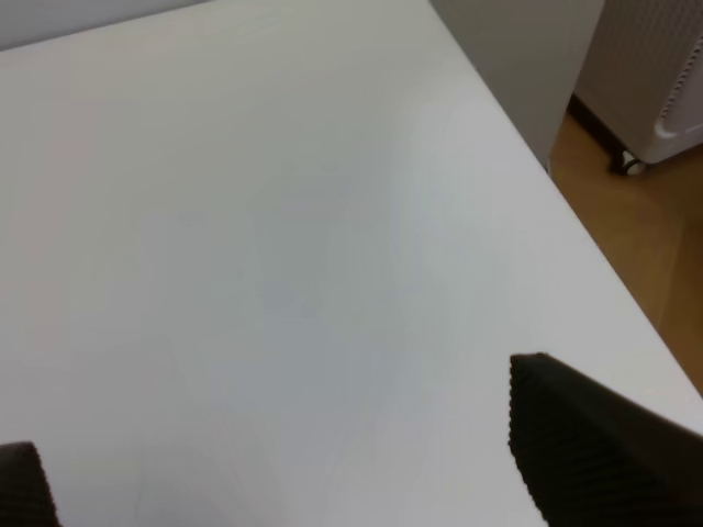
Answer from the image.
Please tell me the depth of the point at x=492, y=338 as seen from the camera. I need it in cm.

The point at x=492, y=338 sits about 36.0 cm away.

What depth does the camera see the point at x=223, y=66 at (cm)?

50.9 cm.

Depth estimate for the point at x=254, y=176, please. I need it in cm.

Maybe 44.2 cm.

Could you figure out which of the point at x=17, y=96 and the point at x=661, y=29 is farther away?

That's the point at x=661, y=29.

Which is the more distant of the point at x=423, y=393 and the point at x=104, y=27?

The point at x=104, y=27 lies farther out.

